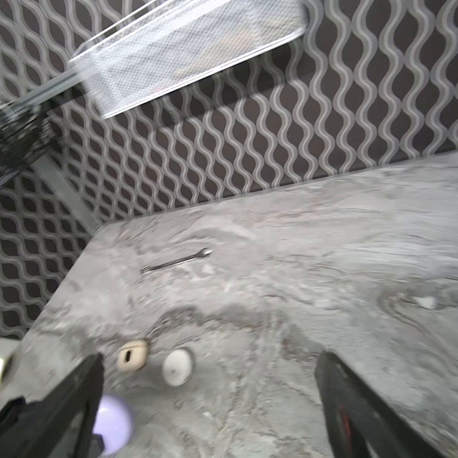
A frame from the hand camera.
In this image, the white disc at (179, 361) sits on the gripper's left.
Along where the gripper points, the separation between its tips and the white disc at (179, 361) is 8 inches.
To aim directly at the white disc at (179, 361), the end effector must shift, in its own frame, down.
